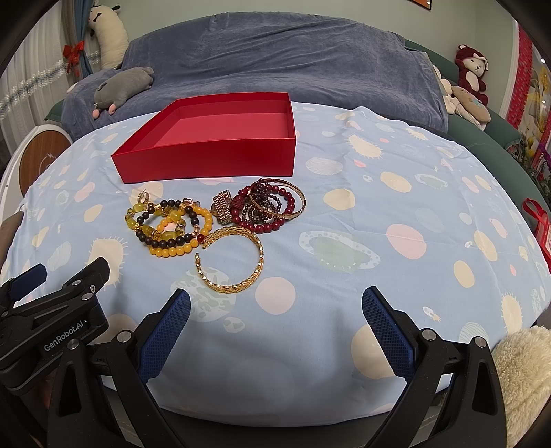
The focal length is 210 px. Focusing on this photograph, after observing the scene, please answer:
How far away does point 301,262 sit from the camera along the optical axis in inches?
6.77

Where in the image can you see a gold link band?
[222,206]

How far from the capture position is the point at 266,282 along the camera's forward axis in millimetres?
160

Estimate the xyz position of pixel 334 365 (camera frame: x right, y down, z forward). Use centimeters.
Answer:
(3.8, 8.9, 11.8)

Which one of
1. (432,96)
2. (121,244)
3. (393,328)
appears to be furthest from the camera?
(432,96)

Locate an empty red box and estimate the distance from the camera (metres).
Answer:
(210, 161), 0.227 metres

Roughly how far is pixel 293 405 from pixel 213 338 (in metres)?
0.070

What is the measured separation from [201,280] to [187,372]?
7.3 cm

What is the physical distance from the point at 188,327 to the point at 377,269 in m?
0.157

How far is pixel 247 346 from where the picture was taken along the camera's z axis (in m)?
0.127

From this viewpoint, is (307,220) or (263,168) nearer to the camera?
(307,220)

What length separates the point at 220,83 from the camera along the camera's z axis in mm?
832

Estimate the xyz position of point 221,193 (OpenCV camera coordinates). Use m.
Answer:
(-0.058, -0.040, 0.215)

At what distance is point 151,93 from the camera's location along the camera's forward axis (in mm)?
840

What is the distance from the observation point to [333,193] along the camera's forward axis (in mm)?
228

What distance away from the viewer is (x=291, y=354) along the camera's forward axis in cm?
12.4

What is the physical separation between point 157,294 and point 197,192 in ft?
0.402

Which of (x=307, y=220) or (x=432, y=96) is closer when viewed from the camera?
(x=307, y=220)

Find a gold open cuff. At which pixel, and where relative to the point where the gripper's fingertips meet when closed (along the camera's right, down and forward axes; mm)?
(256, 265), offset (-17, -10, 40)

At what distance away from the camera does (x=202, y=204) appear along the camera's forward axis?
0.214m

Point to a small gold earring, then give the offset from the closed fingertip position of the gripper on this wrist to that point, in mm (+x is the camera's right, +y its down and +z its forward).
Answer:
[143, 198], offset (-164, -78, 94)
